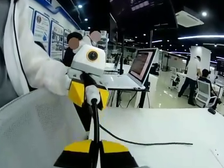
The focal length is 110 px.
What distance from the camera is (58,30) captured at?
2.668 meters

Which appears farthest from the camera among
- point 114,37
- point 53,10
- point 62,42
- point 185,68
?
point 185,68

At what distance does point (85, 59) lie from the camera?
24.4 cm

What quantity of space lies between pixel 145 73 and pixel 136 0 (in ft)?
1.582

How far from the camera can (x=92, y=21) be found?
444.1 centimetres

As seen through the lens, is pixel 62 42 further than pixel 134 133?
Yes

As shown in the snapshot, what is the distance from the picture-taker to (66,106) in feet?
1.144

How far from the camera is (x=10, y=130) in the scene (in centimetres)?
13.1

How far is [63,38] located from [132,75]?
3.213 metres

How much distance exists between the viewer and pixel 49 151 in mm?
211

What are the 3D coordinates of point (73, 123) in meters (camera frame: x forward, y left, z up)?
(0.358, 0.134, -0.137)

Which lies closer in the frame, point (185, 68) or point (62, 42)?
point (62, 42)

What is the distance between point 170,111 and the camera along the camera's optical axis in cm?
71.3

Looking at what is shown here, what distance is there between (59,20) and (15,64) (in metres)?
3.234

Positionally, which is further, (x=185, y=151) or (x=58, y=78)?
(x=185, y=151)

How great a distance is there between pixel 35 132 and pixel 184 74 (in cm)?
449.5

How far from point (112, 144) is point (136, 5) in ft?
2.564

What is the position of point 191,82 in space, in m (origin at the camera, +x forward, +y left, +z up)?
(2.882, -2.509, 0.099)

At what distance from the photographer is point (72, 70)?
0.780ft

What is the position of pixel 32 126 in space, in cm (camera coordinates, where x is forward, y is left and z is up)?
(19.2, 17.6, -9.4)

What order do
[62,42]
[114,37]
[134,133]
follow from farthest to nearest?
[62,42], [114,37], [134,133]

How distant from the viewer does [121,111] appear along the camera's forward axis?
0.653 metres

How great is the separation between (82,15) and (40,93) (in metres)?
4.725
